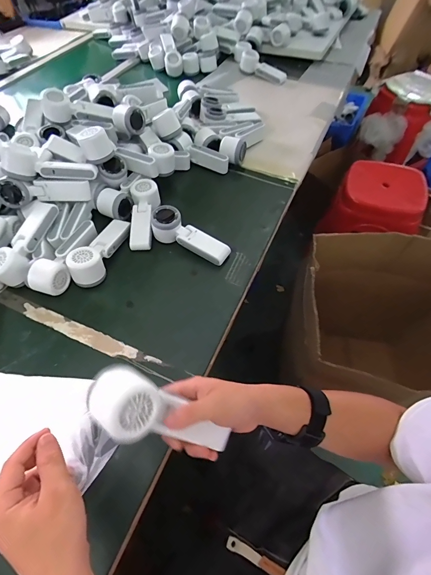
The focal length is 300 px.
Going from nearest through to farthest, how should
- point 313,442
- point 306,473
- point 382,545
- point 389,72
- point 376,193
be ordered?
point 382,545
point 313,442
point 306,473
point 376,193
point 389,72

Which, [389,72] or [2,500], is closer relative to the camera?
[2,500]

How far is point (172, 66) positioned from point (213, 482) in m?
1.189

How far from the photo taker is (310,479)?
53.0cm

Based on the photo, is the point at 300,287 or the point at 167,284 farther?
the point at 300,287

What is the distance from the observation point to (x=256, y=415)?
0.377m

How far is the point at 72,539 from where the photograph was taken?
0.861 feet

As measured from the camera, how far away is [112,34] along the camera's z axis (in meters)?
1.241

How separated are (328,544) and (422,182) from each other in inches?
44.12

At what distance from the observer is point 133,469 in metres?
0.447

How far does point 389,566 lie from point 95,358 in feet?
1.440

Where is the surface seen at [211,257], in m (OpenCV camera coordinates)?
(-0.008, -0.057, 0.581)

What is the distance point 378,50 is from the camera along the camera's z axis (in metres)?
2.054

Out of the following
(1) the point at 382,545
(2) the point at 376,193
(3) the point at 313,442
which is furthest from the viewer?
(2) the point at 376,193

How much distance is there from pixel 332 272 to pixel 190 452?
871mm

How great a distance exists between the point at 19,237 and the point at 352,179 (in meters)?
1.007

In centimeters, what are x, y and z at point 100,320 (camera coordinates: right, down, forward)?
(-19.8, 5.7, 52.7)

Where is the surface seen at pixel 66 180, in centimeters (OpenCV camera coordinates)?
(-29.6, -21.3, 60.6)

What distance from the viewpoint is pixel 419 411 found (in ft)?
1.229

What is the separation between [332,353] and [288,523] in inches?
37.24

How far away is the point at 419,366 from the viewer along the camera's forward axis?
1.178 meters

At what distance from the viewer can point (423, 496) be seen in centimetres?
29.4

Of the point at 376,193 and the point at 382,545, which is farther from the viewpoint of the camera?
the point at 376,193
